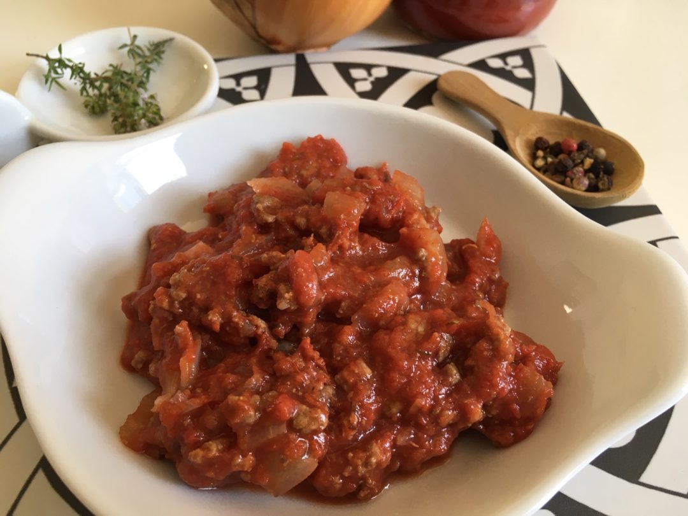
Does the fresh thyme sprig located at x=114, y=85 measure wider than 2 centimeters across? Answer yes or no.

Yes.

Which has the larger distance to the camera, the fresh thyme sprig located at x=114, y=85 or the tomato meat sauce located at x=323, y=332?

fresh thyme sprig

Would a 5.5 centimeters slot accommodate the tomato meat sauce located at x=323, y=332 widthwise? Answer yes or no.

No.

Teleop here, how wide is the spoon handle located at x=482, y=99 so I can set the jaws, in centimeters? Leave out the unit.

1.1

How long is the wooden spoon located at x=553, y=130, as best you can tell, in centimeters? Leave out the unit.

8.6

